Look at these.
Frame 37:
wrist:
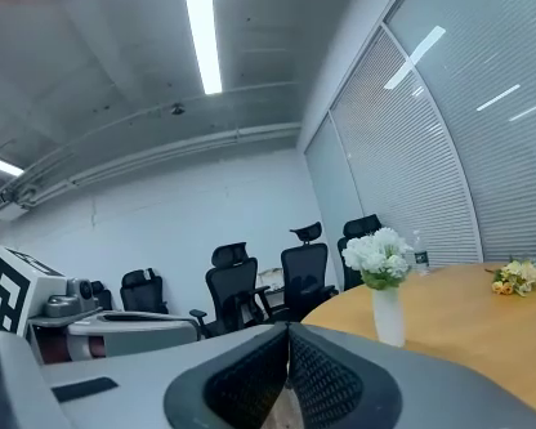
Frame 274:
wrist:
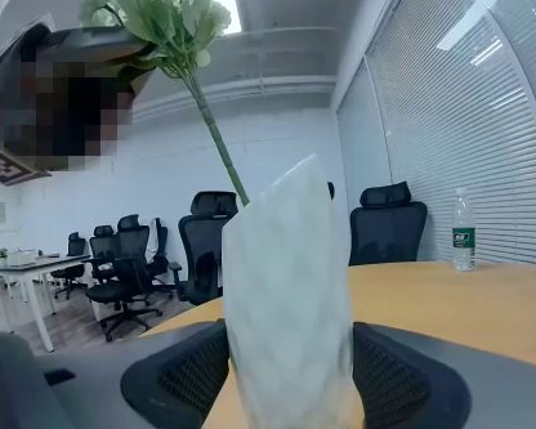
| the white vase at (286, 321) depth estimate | 0.08 m |
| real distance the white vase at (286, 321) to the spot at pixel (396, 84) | 1.67 m |
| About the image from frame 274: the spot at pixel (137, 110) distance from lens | 2.51 m |
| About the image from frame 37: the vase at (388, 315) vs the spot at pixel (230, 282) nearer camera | The vase at (388, 315) |
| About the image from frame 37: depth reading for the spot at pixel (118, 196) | 3.04 m |
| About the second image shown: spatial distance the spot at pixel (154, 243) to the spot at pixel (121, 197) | 1.12 m |
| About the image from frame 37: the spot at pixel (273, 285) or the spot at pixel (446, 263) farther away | The spot at pixel (273, 285) |
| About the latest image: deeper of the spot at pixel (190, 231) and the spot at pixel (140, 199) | The spot at pixel (140, 199) |
